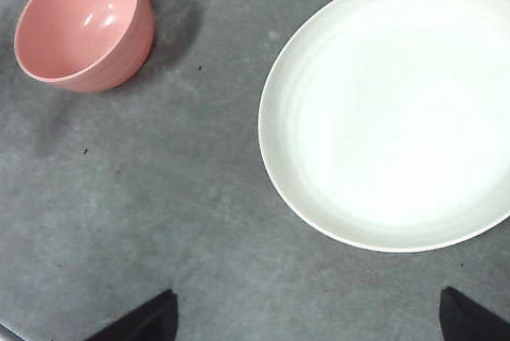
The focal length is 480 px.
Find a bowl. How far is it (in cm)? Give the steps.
Position in the image: (86, 23)
Opposite edges: (17, 23), (154, 23)
Apparent size = 154 - 17 = 137 px
Real size ~ 11.8 cm
Depth = focal length * real size / apparent size = 480 * 11.8 / 137 = 41.3 cm
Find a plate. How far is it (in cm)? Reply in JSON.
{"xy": [415, 109], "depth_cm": 33.7}
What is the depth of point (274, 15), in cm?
40.5
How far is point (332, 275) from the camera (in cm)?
31.8
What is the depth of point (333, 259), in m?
0.321
